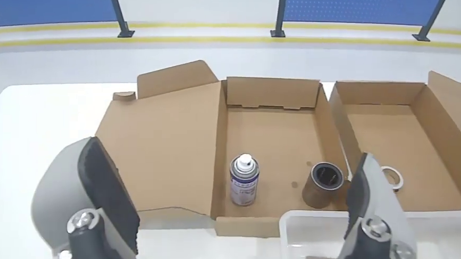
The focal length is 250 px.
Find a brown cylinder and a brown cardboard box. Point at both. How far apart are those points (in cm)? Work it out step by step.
Brown cylinder: at (325, 180), depth ≈ 41.1 cm
Brown cardboard box: at (173, 142), depth ≈ 46.2 cm
Gap across the image ≈ 26.8 cm
Depth gap = 46.2 - 41.1 = 5.1 cm
Total distance = √(gap across the image² + depth gap²) = √(26.8² + 5.1²) = 27.3 cm
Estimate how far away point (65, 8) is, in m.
2.253
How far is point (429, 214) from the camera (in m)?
0.326
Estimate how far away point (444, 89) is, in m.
0.557
